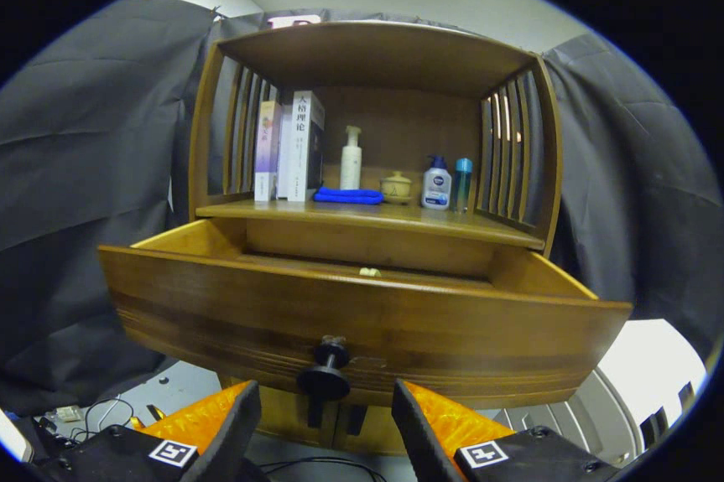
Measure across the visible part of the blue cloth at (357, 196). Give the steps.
Actual span ≈ 13.2 cm
Edges: (316, 194), (383, 198)
Span in the image = √((383 − 316)² + (198 − 194)²) = 67 px
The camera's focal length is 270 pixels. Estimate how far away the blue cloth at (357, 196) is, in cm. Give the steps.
Distance from the camera = focal length × actual span / span in the image = 270 × 13.2 / 67 = 53.2 cm
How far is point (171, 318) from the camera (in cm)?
21.6
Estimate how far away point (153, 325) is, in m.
0.23
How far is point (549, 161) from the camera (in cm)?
25.7
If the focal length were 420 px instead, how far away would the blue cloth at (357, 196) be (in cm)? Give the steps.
Distance from the camera = focal length × actual span / span in the image = 420 × 13.2 / 67 = 82.7 cm
